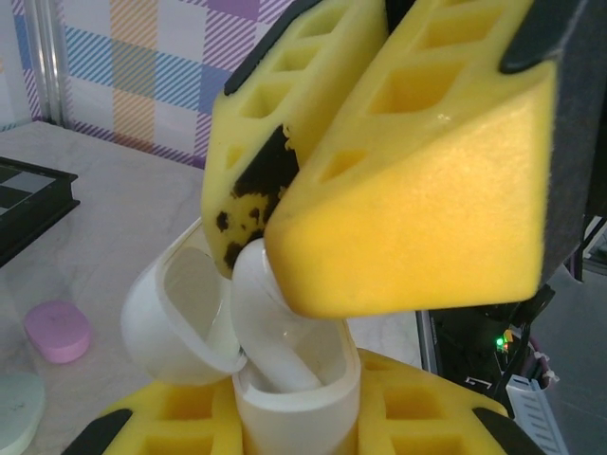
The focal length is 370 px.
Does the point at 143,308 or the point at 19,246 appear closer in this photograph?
the point at 143,308

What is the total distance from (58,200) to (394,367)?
510 millimetres

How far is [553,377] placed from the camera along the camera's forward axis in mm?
423

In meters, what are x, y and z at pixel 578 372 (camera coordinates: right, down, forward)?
(0.340, 0.174, 0.447)

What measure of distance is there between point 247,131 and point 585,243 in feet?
2.544

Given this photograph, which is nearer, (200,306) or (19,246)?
(200,306)

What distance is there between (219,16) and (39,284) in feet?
1.635

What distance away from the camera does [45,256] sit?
40.9cm

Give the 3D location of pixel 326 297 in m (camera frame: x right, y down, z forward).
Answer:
(0.004, 0.009, 0.047)

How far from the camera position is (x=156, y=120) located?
735 millimetres

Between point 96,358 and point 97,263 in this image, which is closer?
point 96,358

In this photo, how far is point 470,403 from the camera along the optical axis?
0.199 ft

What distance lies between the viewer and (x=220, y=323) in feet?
0.197

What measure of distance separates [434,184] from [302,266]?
0.018 m

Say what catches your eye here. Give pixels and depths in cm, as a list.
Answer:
- pink case (57, 329): 31.0 cm
- earbud (271, 318): 5.3 cm
- white charging case (285, 404): 5.2 cm

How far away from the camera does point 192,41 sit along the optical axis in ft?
2.127

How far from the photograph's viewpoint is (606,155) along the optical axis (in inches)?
2.13

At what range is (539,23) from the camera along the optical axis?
0.042 meters
